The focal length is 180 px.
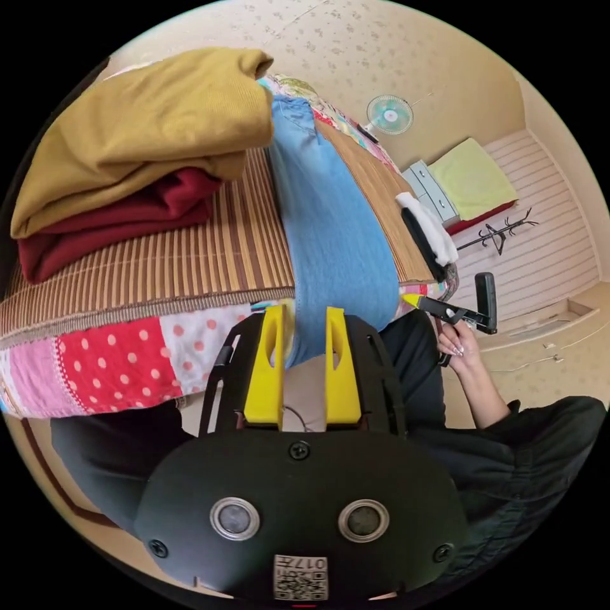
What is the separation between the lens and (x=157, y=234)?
16.1cm

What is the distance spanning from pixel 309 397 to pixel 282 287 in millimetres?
1059

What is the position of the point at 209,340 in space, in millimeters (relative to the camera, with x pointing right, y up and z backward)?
(-110, -32, -181)

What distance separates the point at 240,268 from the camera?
21.2 centimetres

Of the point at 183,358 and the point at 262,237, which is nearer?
the point at 183,358

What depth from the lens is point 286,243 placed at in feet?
0.88

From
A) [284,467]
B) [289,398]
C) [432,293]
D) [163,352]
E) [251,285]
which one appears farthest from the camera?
[289,398]

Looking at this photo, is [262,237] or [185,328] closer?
[185,328]

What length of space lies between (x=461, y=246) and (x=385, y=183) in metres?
2.28

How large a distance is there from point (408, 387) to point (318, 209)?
0.55 m

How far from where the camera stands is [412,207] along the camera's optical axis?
743 mm

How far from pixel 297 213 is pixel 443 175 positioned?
9.292 feet

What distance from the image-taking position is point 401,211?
770 mm

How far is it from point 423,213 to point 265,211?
0.88 meters

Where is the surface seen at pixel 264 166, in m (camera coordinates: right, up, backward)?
(-0.090, 0.294, -0.290)

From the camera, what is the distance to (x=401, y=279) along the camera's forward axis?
0.50 meters

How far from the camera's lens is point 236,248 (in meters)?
0.22

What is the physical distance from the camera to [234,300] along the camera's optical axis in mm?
197

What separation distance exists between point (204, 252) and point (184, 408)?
91.3cm

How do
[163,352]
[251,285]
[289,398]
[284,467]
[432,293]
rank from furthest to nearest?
[289,398] > [432,293] > [251,285] > [163,352] > [284,467]

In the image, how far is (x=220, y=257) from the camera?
0.20m

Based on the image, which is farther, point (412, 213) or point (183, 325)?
point (412, 213)

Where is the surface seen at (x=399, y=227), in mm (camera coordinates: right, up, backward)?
(391, 357, -662)
